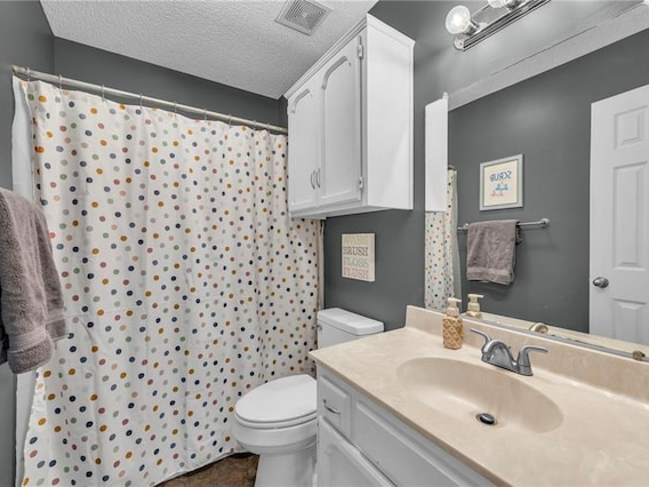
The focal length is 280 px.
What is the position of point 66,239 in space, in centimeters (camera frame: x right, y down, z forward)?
(-120, -2, 133)

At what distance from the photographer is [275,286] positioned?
191 centimetres

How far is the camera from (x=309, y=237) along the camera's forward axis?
2.01 m

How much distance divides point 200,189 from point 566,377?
1.78 m

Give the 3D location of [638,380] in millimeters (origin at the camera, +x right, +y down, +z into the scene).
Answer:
(792, 345, 723)

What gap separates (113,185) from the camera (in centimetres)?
142

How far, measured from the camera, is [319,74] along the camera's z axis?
1.46m

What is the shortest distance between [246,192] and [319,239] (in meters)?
0.60

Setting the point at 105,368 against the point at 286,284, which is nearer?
the point at 105,368

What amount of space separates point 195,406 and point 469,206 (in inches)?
69.2

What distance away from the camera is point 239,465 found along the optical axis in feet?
5.42

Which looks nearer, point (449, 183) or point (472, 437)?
point (472, 437)

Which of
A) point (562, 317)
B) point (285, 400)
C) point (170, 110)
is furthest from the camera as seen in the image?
point (170, 110)

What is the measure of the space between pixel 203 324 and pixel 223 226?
1.89ft

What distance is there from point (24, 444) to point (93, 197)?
108 centimetres

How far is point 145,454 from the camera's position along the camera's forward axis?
4.88ft

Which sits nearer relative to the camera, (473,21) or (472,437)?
(472,437)

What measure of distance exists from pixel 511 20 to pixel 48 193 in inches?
76.9

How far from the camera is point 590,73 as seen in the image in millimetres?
813

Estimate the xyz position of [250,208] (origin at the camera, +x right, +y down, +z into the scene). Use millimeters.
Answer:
(-468, -221, 1803)

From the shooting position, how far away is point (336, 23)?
1570 mm

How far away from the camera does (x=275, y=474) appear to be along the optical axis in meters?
1.31

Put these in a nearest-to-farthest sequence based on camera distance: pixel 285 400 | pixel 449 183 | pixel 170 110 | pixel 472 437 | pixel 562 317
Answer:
pixel 472 437 → pixel 562 317 → pixel 449 183 → pixel 285 400 → pixel 170 110
